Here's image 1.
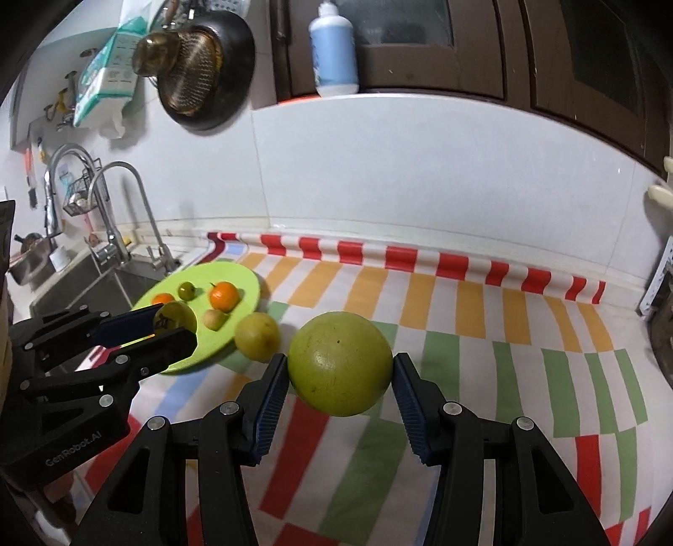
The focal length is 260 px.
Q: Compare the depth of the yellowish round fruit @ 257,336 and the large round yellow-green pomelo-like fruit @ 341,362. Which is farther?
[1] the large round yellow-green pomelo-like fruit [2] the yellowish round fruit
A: 2
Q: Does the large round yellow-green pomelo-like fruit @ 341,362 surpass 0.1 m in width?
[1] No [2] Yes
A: 1
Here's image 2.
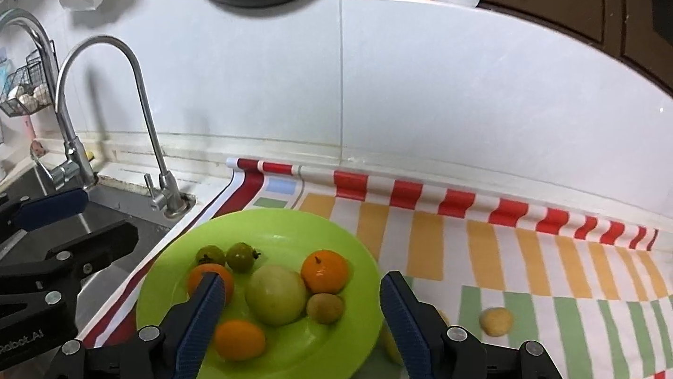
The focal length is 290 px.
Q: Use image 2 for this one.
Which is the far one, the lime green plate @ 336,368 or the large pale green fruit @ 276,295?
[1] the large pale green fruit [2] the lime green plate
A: 1
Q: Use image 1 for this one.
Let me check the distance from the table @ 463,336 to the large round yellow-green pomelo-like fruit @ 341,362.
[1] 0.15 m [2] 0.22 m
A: 2
